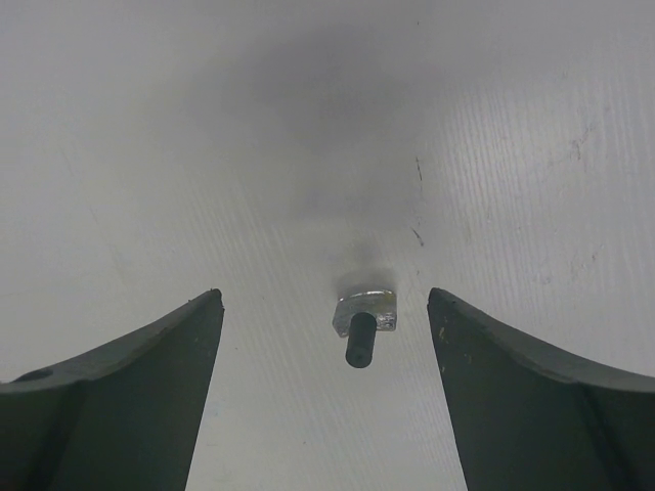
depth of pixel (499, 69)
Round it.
0.22 metres.
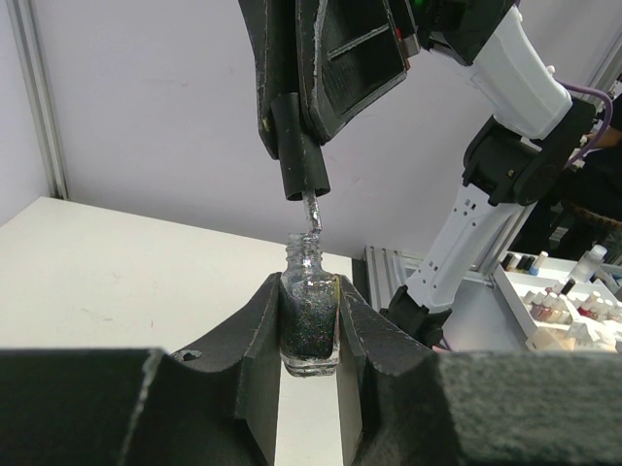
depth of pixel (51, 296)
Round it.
0.63 metres.
